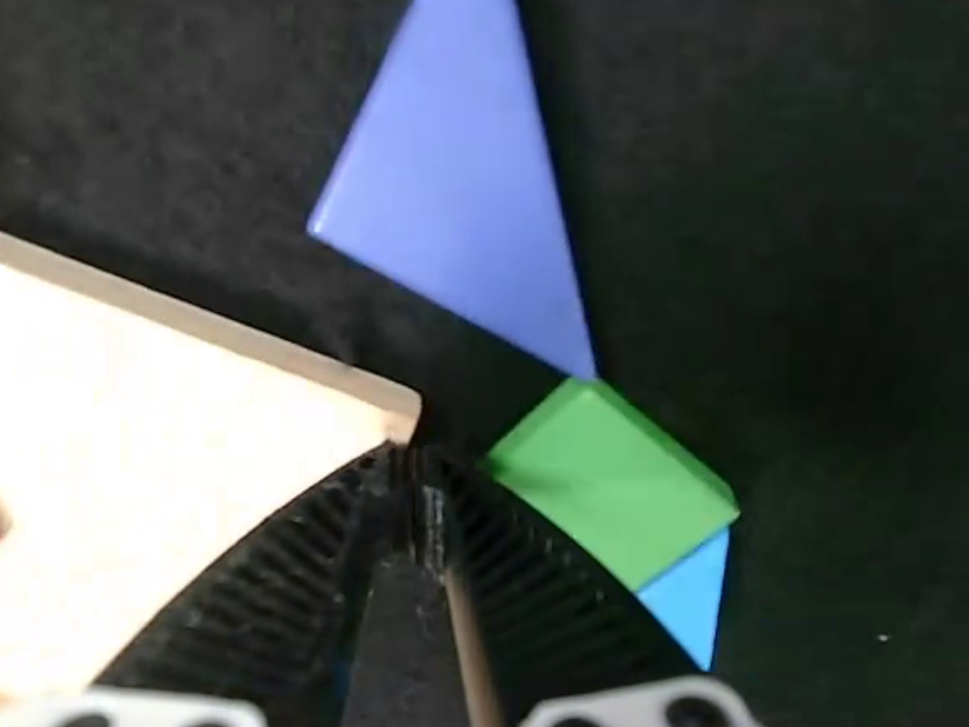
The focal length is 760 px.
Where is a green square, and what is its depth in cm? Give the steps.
Position in the image: (611, 479)
Edge pixels: (528, 414), (694, 549)
Span in the image = √((694 − 528)² + (549 − 414)²) = 214 px
Actual span ≈ 3.8 cm
Distance = focal length × actual span / span in the image = 760 × 3.8 / 214 = 13.5 cm
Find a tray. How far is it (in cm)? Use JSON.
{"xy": [184, 412], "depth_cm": 13.6}
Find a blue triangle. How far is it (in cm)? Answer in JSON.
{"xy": [459, 197], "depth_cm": 11.0}
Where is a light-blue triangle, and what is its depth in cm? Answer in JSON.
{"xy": [694, 599], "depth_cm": 14.1}
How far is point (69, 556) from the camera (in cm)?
15.5
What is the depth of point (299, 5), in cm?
10.1
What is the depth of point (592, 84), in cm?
10.3
